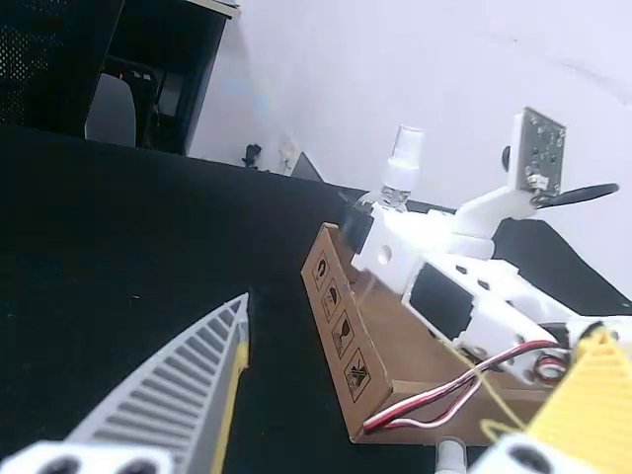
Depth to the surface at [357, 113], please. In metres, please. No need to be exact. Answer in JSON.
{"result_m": 1.33}
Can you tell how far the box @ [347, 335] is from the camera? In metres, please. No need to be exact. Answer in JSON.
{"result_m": 0.30}
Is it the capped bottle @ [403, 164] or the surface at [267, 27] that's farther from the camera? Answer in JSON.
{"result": "surface at [267, 27]"}
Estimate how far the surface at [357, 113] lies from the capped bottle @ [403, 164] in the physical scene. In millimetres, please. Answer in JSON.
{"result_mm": 1044}
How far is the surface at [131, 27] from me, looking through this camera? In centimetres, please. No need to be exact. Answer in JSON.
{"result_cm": 161}
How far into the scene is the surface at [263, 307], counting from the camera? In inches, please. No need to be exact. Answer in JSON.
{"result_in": 13}
